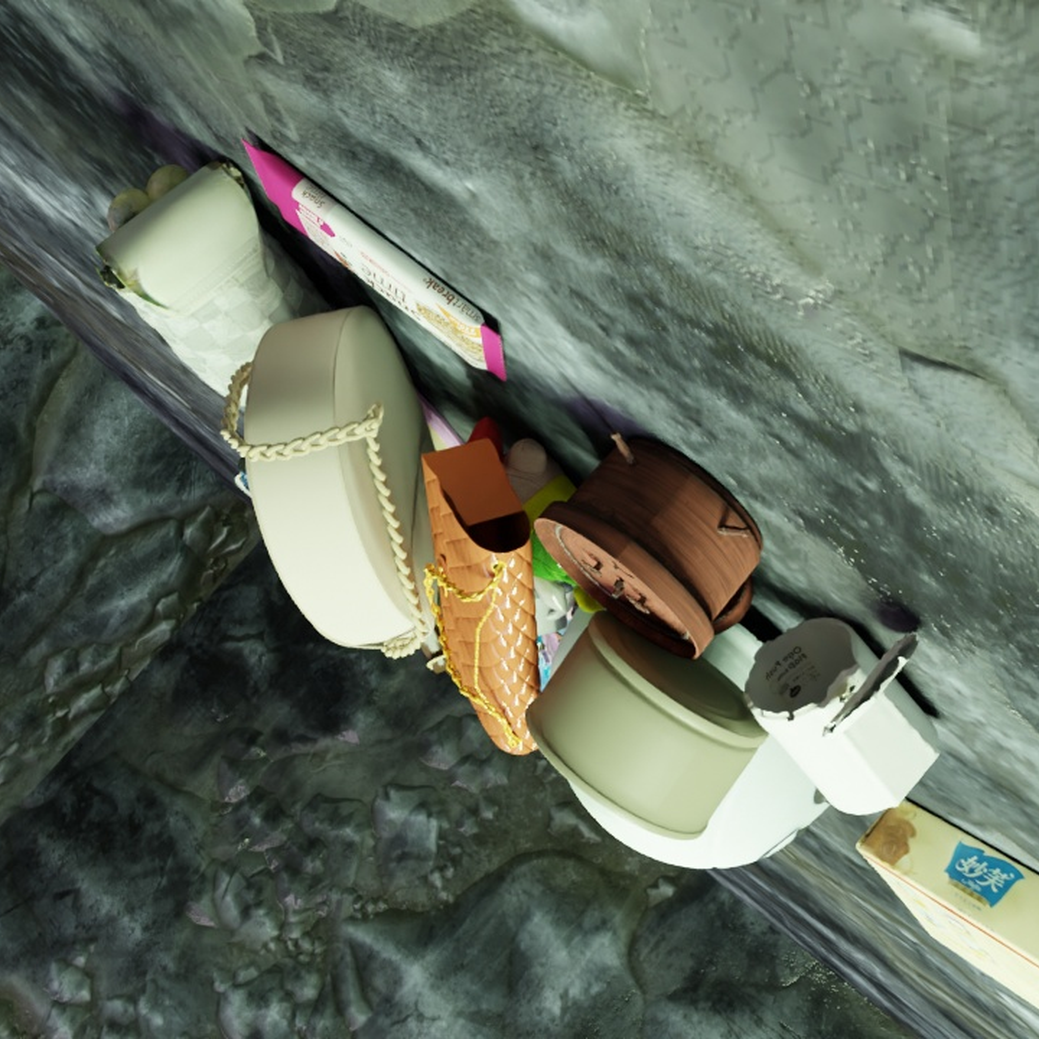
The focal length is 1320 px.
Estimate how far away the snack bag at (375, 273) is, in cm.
78.7
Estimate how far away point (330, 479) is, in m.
0.837
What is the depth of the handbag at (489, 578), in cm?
82.3
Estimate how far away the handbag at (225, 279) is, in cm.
93.2
